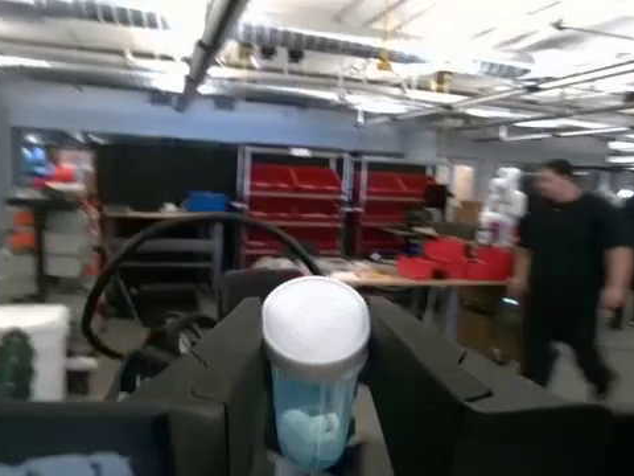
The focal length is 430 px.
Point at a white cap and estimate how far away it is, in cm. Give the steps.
Position in the image: (315, 312)
Endpoints: (315, 277), (315, 380)
Apparent span = 380 - 277 = 103 px
True span ≈ 2.5 cm
Distance = focal length * true span / apparent span = 430 * 2.5 / 103 = 10.4 cm
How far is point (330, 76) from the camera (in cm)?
491.6
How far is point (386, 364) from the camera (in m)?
0.09
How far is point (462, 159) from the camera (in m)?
5.30
